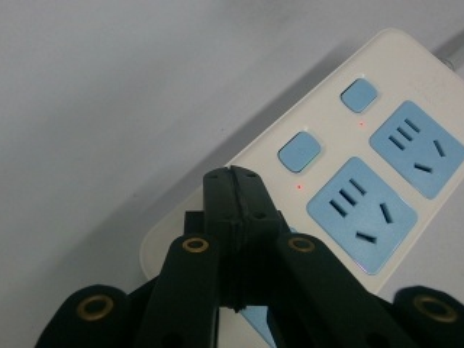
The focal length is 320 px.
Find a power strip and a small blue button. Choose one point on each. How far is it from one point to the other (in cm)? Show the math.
Power strip: at (363, 160), depth: about 12.7 cm
Small blue button: at (358, 96), depth: about 13.7 cm
Difference in the image plane: about 2.9 cm
Depth difference = 13.7 - 12.7 = 1.0 cm
Distance = sqrt(difference in the image plane^2 + depth difference^2) = sqrt(2.9^2 + 1.0^2) = 3.1 cm
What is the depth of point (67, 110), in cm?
15.0
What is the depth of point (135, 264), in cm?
13.2
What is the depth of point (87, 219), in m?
0.135
